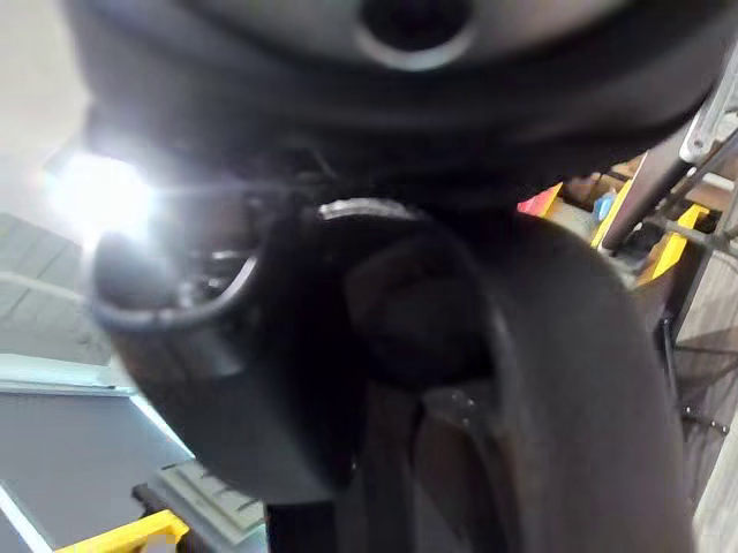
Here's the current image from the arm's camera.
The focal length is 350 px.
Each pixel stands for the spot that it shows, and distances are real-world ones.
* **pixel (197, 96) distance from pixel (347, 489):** 2.9 in
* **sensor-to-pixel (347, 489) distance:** 2.8 in
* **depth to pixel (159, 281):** 2.1 in
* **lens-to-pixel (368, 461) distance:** 2.8 in
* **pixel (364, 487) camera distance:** 2.8 in
